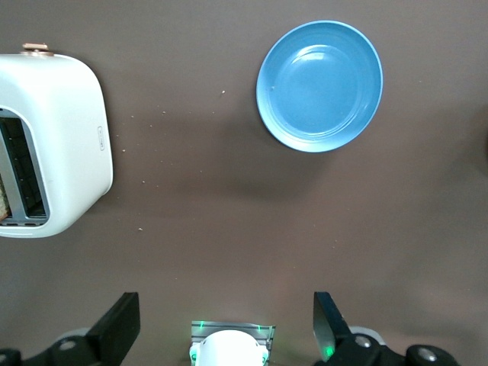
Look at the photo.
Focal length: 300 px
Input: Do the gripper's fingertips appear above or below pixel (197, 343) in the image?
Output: above
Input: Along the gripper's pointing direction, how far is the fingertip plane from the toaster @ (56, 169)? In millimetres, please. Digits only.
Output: 196
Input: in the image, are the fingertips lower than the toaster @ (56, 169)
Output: yes
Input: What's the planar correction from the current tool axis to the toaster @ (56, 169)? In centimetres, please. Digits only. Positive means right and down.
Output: [-21.9, -6.5]
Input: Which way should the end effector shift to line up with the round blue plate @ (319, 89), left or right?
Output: right
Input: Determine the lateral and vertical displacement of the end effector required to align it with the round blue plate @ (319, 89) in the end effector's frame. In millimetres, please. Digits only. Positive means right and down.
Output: [127, -191]
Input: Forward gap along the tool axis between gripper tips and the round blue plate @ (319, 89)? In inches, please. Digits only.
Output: 13.0
